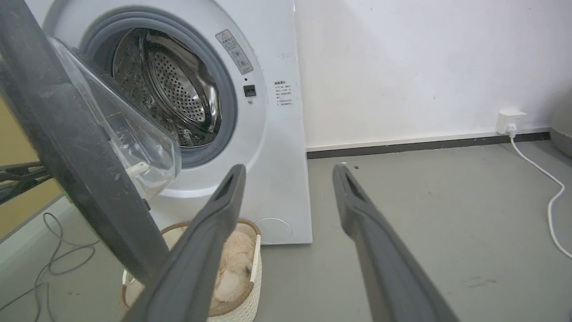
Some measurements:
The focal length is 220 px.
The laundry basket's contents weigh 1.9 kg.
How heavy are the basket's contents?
1.9 kg

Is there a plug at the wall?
Yes, a white plug is at the base of the wall on the right.

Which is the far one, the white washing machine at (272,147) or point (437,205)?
In this photo, of the white washing machine at (272,147) and point (437,205), the more distant one is point (437,205).

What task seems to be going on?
Doing laundry

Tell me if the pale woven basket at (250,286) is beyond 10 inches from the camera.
yes

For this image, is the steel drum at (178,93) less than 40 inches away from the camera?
yes

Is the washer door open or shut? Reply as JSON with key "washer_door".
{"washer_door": "open"}

